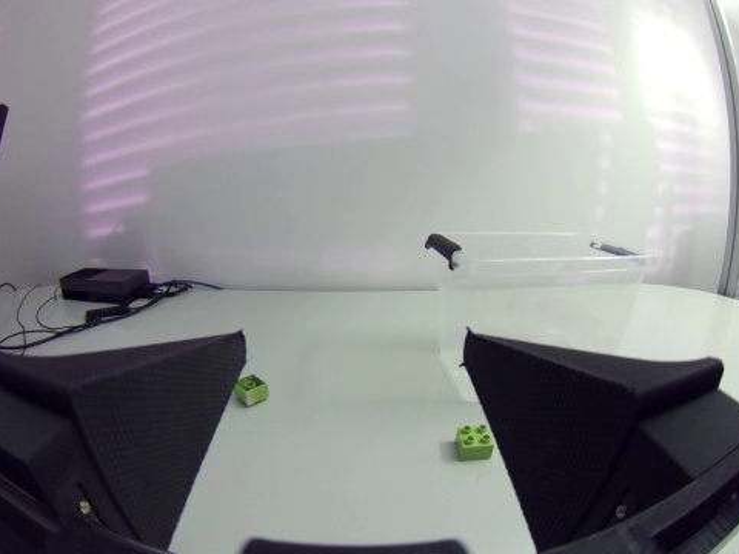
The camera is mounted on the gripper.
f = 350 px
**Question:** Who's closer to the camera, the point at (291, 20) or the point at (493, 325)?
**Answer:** The point at (493, 325).

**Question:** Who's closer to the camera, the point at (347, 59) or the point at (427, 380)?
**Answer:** The point at (427, 380).

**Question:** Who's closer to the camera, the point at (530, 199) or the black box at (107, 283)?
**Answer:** The black box at (107, 283).

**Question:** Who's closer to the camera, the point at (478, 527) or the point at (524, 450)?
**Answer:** The point at (524, 450).

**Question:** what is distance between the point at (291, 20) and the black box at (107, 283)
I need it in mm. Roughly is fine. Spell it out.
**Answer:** Seven hundred fifty-eight millimetres.

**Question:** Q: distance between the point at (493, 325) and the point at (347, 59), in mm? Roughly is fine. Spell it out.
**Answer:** Six hundred sixty-one millimetres.

